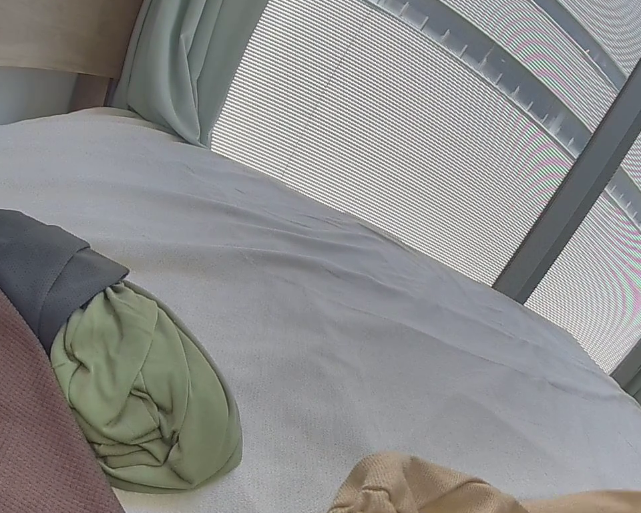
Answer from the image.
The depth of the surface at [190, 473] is 0.156 metres.
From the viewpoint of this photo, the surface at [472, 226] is 1.284 metres away.
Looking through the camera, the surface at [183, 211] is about 0.493 metres away.
